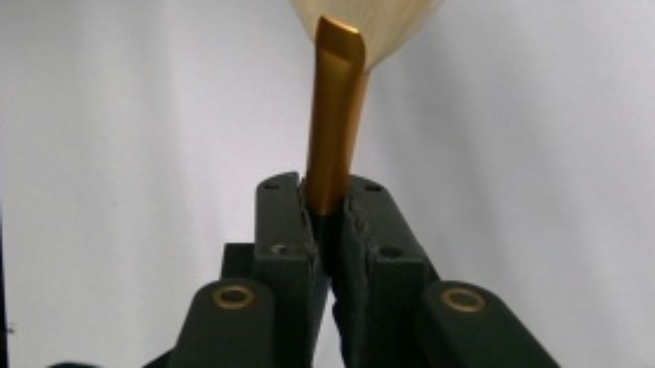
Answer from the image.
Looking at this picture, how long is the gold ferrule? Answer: 1.3 inches
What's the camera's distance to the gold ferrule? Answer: 3.3 inches
